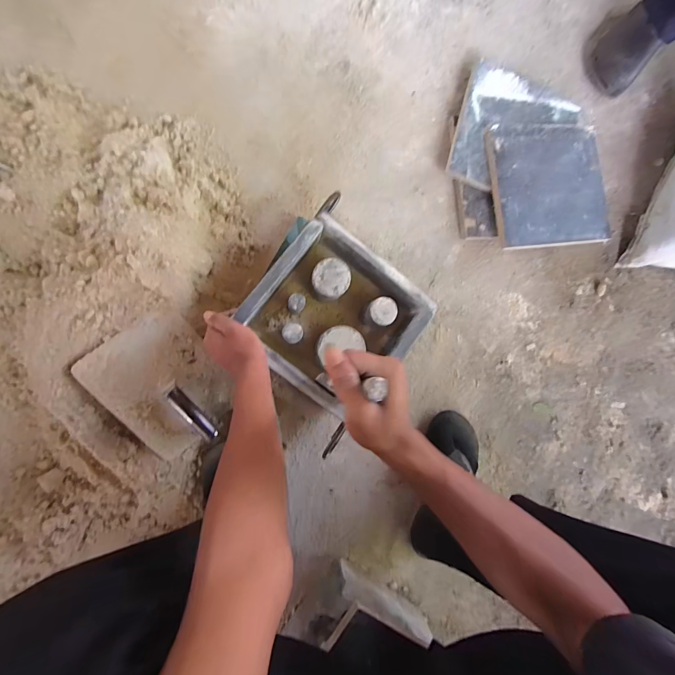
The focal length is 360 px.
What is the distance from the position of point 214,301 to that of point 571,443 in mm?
756

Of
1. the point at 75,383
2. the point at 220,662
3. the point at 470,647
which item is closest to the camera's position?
the point at 220,662

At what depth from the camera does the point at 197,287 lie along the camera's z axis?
0.59m

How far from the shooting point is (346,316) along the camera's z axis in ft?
2.07

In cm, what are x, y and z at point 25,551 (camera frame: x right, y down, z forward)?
(-47.5, 32.6, 54.4)

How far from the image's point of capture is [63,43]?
60.6cm

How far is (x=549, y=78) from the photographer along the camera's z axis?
76.4 centimetres

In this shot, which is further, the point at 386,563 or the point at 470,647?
the point at 386,563

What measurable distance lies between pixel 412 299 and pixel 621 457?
607mm

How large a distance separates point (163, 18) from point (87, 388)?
2.114 feet

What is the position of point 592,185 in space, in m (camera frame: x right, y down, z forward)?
(0.510, -0.304, 0.714)

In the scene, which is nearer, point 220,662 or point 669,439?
point 220,662

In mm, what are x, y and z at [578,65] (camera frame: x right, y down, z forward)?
(517, -582, 764)

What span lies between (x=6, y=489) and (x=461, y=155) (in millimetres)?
943

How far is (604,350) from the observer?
2.515ft

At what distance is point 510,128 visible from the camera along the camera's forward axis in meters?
0.69

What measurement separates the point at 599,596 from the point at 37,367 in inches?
28.09

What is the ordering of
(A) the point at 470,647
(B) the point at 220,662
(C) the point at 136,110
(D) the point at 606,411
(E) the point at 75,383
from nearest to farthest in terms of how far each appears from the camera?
(B) the point at 220,662 < (A) the point at 470,647 < (E) the point at 75,383 < (C) the point at 136,110 < (D) the point at 606,411

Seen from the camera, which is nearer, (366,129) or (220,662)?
(220,662)

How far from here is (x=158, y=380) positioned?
566 millimetres

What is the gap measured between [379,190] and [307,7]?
354 millimetres

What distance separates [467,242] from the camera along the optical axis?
2.333 feet

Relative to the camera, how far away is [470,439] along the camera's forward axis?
685 mm
